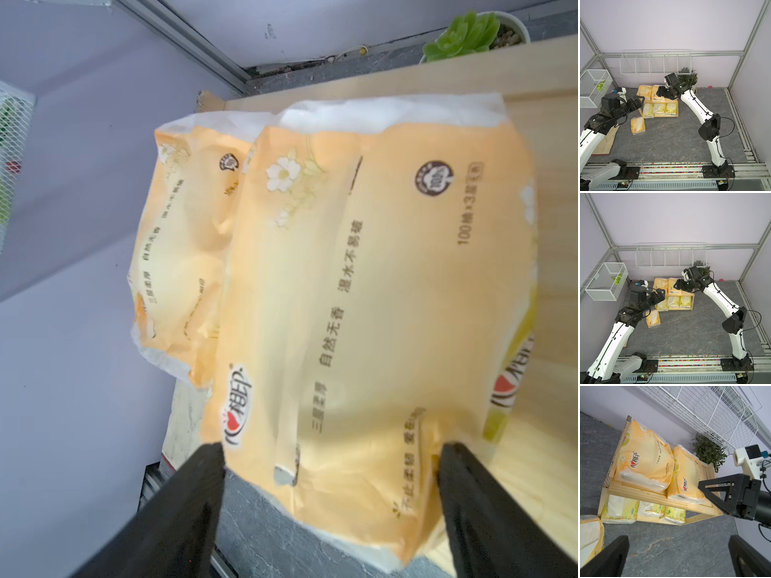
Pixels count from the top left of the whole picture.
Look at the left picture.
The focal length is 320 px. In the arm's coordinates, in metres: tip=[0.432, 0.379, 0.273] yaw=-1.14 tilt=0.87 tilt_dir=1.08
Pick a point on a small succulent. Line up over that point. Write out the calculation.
Small succulent: pixel (470, 29)
Spot straight below the gripper: (330, 465)
Offset right in the image ≈ 0.023 m
Offset up in the image ≈ 0.257 m
Image right, in the arm's axes = (cos(yaw), sin(yaw)) = (cos(-1.14), sin(-1.14)) = (0.418, -0.909)
Image up, in the arm's axes = (-sin(yaw), cos(yaw)) = (0.909, 0.418)
Move = offset right × image right + offset up × image up = 0.023 × (0.418, -0.909) + 0.257 × (0.909, 0.418) = (0.243, 0.087) m
New position = tip + move = (0.432, 0.379) + (0.243, 0.087) = (0.675, 0.466) m
Length of the move = √(0.243² + 0.087²) = 0.258 m
Lined up already (within 0.02 m)? 0.258 ≥ 0.02, so no
